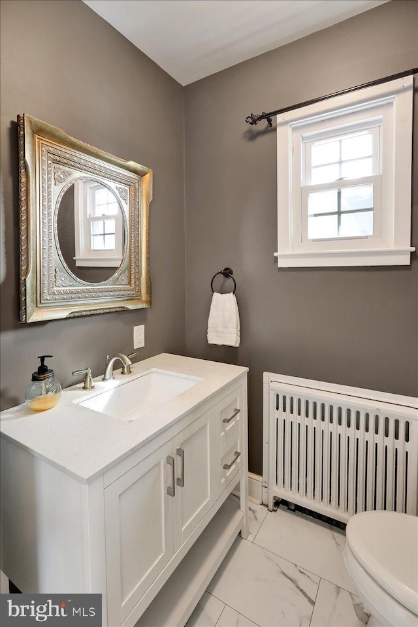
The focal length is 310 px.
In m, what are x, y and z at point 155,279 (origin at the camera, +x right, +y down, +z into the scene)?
(-0.29, -0.18, 1.69)

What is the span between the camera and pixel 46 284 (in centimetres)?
111

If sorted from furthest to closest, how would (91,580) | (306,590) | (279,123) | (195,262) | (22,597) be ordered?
(195,262), (279,123), (306,590), (22,597), (91,580)

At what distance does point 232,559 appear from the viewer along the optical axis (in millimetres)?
1386

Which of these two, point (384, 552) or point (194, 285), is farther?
point (194, 285)

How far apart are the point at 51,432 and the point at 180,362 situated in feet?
2.51

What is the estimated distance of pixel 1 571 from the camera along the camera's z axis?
995mm

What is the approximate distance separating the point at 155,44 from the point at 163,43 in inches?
1.6

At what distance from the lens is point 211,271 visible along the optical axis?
1806mm

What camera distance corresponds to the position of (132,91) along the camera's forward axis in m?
1.48

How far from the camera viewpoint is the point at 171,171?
1.76 m

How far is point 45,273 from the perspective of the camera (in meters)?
1.10

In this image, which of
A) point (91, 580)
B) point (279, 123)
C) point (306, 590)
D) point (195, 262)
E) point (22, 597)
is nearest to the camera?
point (91, 580)

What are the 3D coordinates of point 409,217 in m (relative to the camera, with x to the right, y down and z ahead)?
(0.83, -0.40, 1.28)

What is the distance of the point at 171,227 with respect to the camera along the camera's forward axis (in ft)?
5.83

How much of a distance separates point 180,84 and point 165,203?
0.73 metres

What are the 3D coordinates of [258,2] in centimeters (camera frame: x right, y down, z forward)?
(21, -131, 130)

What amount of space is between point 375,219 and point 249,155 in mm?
718

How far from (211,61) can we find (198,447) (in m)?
1.89

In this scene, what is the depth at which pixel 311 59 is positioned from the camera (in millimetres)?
1453

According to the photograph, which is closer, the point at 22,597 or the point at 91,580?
the point at 91,580

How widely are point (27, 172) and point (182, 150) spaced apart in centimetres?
106

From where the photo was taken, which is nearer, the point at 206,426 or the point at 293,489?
the point at 206,426
